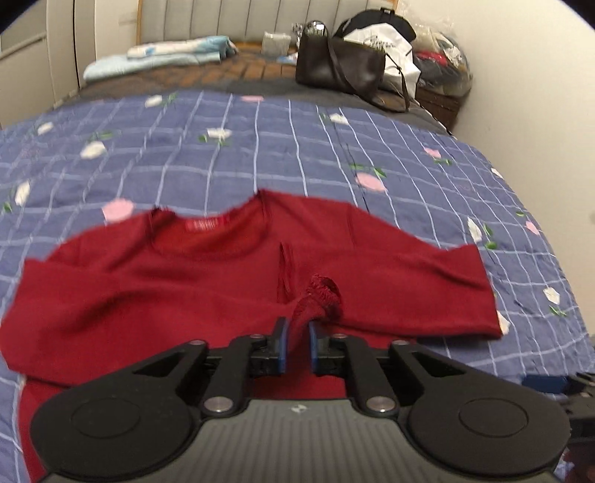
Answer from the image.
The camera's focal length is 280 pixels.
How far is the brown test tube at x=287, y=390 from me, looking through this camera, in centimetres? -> Not in frame
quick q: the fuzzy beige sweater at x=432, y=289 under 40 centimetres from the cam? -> Fuzzy beige sweater not found
Find the distance between point x=344, y=167 and the camera. Answer in centimetres. -> 44 centimetres
Compute the depth of the bed at x=260, y=148 in camera coordinates. Answer in centimetres. -> 43 centimetres
Find the red sweater. Give the pixel, then the depth in centimetres. -> x=148, y=282, 25 centimetres
